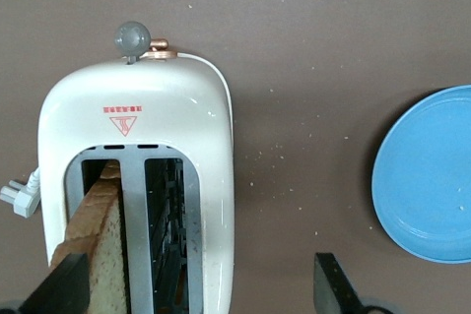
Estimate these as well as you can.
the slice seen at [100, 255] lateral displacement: left 6.1 cm
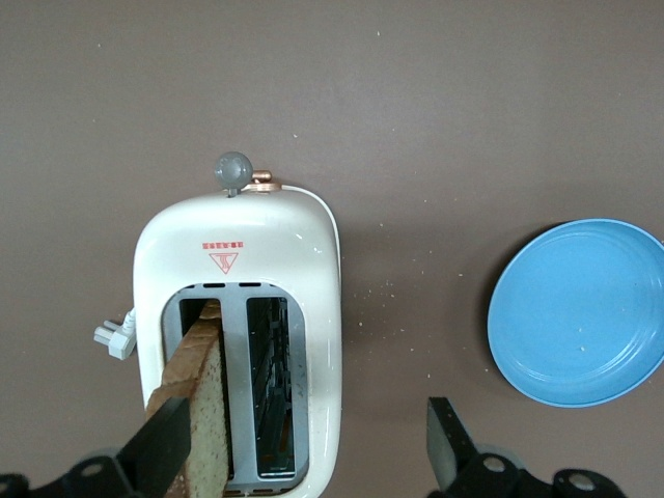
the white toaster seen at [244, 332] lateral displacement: left 4.7 cm
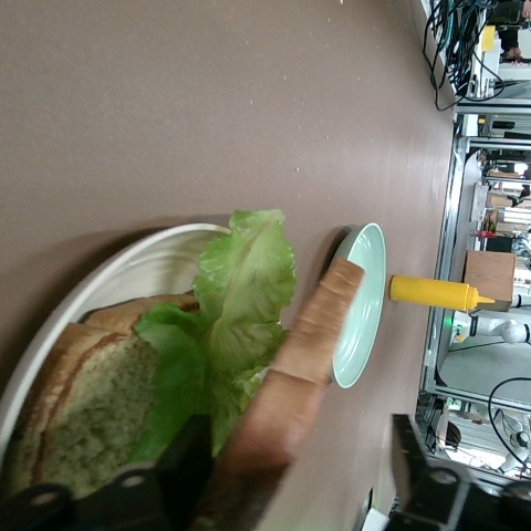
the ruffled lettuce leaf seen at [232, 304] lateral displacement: left 3.9 cm
